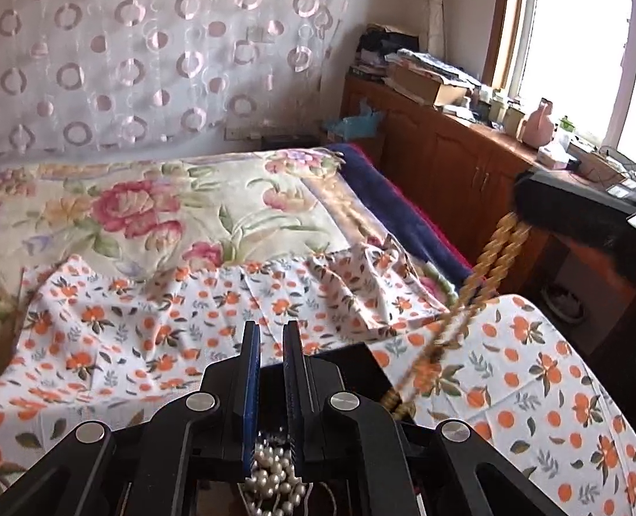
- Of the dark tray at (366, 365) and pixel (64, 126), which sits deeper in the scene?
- Pixel (64, 126), it's more distant.
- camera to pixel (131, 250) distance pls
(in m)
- I'd estimate 0.790 m.
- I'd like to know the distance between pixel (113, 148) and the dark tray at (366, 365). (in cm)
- About 192.6 cm apart.
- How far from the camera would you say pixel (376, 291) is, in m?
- It's 0.774 m away.
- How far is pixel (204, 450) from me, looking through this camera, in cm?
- Depth: 6.6 cm.
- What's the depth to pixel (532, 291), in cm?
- That's 141.7 cm.
